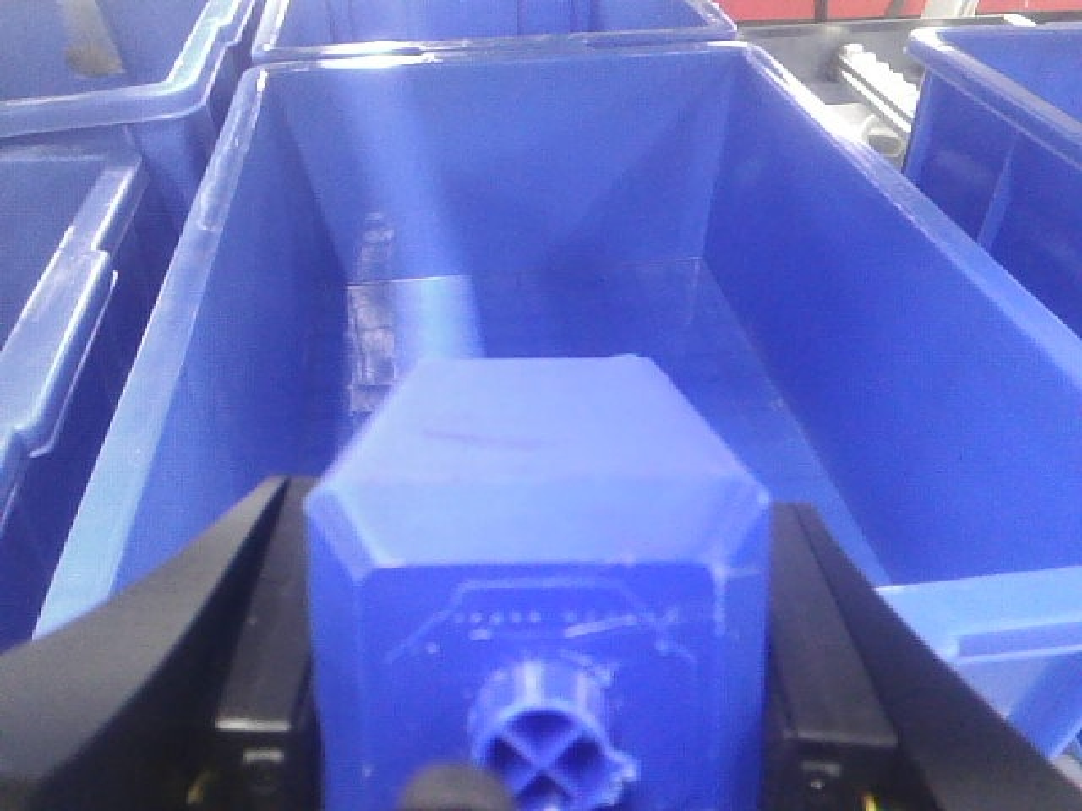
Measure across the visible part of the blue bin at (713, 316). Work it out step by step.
Real size ~ 35.3 cm
Edges: (143, 347), (1036, 299)
Size in pixels = sqrt((1036 - 143)**2 + (347 - 299)**2) = 894 px
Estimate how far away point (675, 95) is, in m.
0.593
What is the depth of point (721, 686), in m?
0.073
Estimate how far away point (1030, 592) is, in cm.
23.0
